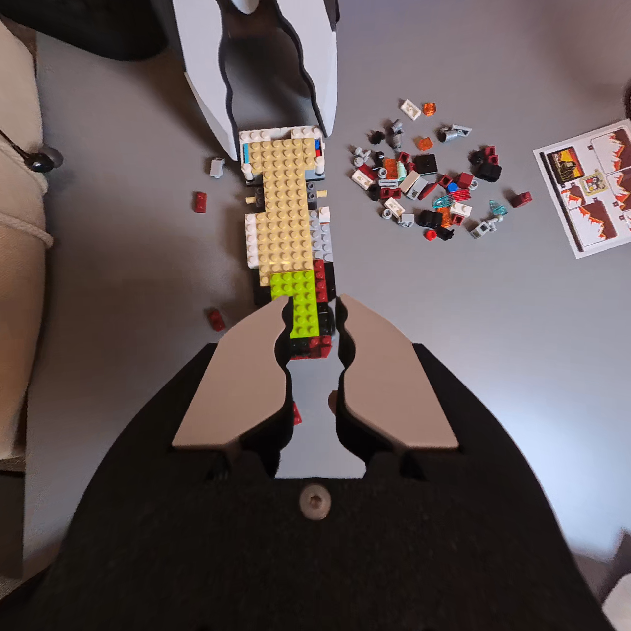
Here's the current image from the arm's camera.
[request] Please report the distance between the lens and the sticker sheet at [594, 191].
A) 4.8cm
B) 22.0cm
C) 46.9cm
D) 10.3cm
[reply] B
[request] Please report the distance between the lens and the dark red brick at [216, 319].
A) 86.6cm
B) 20.9cm
C) 33.6cm
D) 53.9cm
[reply] B
[request] Please report the distance between the lens and the lime plate at [300, 290].
A) 8.2cm
B) 12.6cm
C) 19.2cm
[reply] C
[request] Please report the distance between the lens and the spot at [526, 361].
A) 14.3cm
B) 21.0cm
C) 31.1cm
[reply] B
[request] Please report the distance between the lens and the spot at [248, 59].
A) 49.2cm
B) 225.5cm
C) 105.4cm
D) 23.0cm
[reply] D
